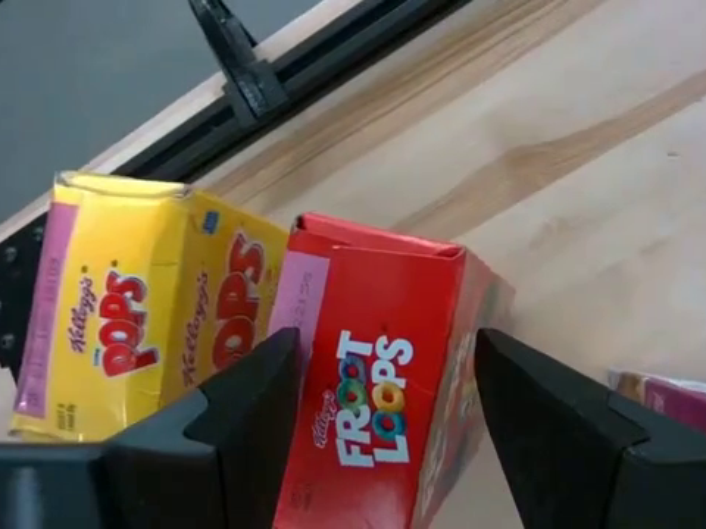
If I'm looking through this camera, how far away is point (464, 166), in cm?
Approximately 22.0 centimetres.
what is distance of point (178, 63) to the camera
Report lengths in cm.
Around 122.9 centimetres.
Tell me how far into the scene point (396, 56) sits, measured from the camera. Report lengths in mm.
230 millimetres or so.
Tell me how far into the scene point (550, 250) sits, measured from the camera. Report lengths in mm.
Depth: 210 millimetres.
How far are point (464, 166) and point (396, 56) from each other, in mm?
Looks like 64 millimetres.
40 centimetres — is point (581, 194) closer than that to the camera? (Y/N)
Y.
